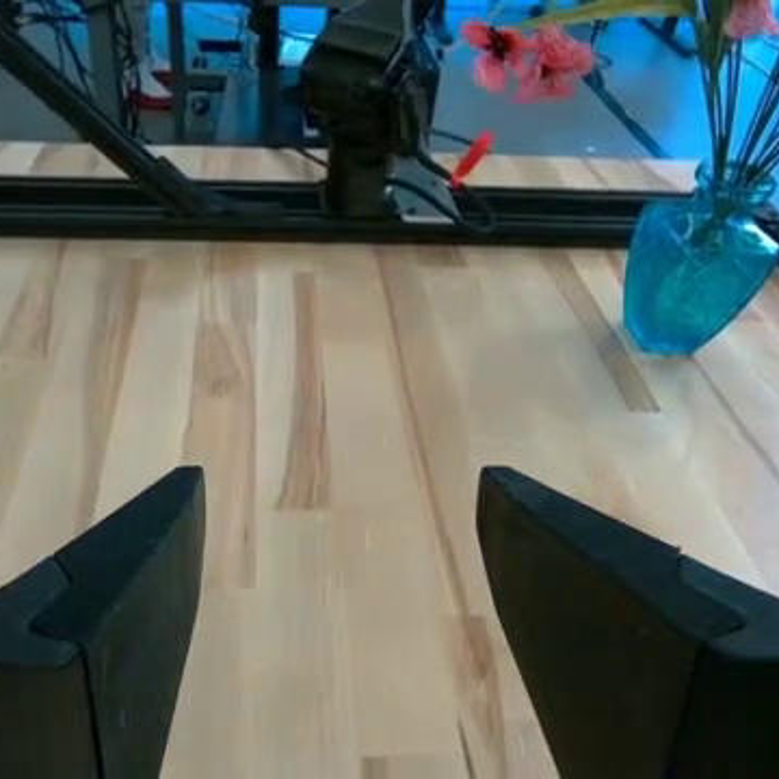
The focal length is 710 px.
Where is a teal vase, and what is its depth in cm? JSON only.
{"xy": [702, 256], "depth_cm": 44.3}
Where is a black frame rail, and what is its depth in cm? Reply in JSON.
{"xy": [159, 206], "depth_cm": 59.3}
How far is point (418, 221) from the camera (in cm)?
59.2
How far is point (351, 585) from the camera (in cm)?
34.9
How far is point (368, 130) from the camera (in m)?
0.545
